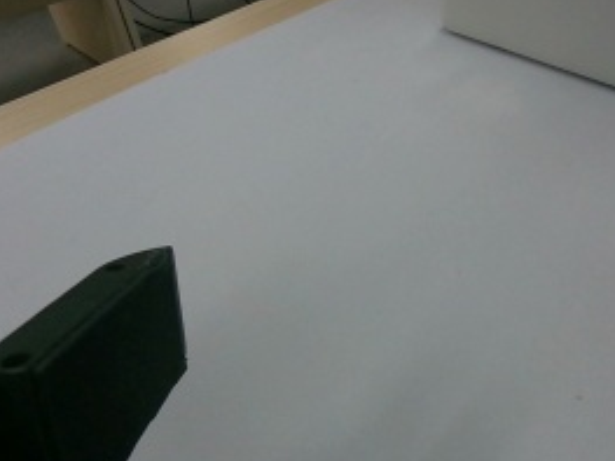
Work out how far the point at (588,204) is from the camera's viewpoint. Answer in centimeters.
About 26.1 cm
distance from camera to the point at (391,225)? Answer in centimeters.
About 26.6 cm
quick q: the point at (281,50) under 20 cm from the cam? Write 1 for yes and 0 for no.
0
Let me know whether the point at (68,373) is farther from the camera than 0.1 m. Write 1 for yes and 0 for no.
0
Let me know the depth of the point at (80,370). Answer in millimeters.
About 69 mm
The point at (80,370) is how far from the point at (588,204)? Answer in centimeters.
About 26.7 cm
